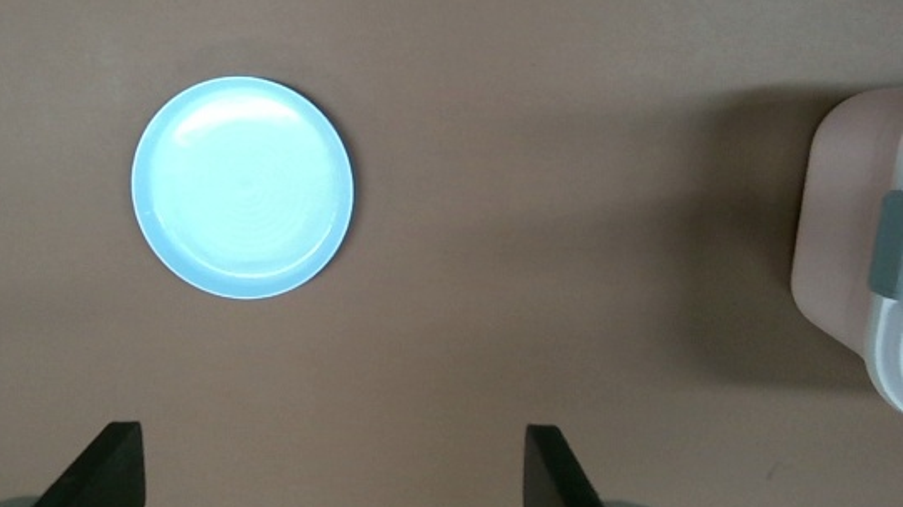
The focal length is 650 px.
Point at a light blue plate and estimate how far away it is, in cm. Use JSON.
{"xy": [241, 169], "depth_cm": 54.2}
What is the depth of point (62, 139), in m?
0.554
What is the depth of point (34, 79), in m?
0.546
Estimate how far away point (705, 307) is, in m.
0.550
